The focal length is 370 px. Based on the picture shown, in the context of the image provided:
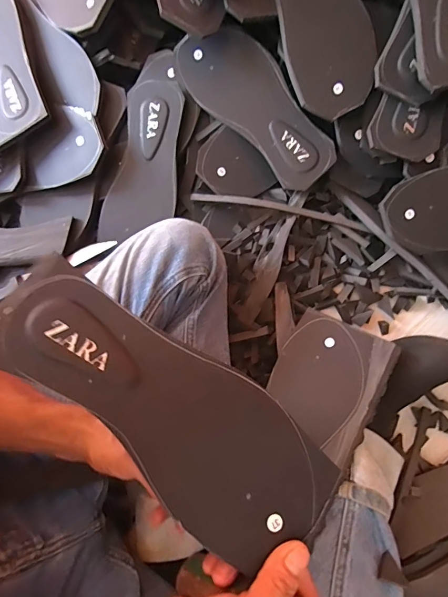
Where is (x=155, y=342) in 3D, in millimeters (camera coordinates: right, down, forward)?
(-48, 31, 262)

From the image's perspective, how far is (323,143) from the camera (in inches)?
18.65

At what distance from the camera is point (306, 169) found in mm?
483

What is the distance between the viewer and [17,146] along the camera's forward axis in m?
0.498

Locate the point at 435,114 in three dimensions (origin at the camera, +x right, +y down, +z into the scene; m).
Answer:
(0.246, -0.215, 0.435)

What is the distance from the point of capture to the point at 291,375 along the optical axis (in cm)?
43.9

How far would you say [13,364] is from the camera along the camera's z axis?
0.240 meters

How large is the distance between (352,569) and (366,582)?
1.9 centimetres

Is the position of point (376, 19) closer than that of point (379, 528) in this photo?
No

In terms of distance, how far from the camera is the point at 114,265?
0.409m

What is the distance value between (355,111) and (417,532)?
506 mm

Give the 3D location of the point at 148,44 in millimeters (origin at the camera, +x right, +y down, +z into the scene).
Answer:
(-106, -359, 526)

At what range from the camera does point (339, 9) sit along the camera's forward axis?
43.1 cm

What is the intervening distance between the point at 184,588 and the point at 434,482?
0.328 m

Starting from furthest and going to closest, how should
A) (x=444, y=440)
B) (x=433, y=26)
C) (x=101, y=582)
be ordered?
(x=444, y=440)
(x=433, y=26)
(x=101, y=582)

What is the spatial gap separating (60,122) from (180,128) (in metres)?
0.165

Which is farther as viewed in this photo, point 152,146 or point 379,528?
point 152,146

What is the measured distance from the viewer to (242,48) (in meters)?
0.483

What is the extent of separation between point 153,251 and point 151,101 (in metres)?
0.231

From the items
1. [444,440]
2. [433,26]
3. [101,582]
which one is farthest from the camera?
[444,440]

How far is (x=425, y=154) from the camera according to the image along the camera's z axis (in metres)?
0.443

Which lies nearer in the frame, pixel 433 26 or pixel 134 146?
pixel 433 26

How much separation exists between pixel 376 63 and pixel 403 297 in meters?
0.292
